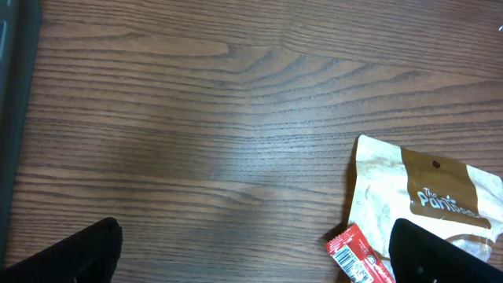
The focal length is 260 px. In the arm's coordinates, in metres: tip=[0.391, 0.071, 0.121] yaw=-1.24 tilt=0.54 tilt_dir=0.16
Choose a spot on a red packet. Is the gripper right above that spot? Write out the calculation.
Red packet: at (350, 250)
Where the gripper would land: (235, 192)
Gap right in the image ≈ 0.095 m
Gap up in the image ≈ -0.046 m
Image right, in the arm's axes = (cos(yaw), sin(yaw)) = (cos(-1.24), sin(-1.24)) = (0.325, -0.946)
Image up, in the arm's axes = (-sin(yaw), cos(yaw)) = (0.946, 0.325)
Move = gap right * image right + gap up * image up = 0.095 * (0.325, -0.946) + (-0.046) * (0.946, 0.325) = (-0.013, -0.105) m
New position = tip + move = (0.391, 0.071) + (-0.013, -0.105) = (0.378, -0.034) m
Length of the move = sqrt((-0.013)^2 + (-0.105)^2) = 0.106 m
Lined up (within 0.02 m)? 0.106 >= 0.02, so no
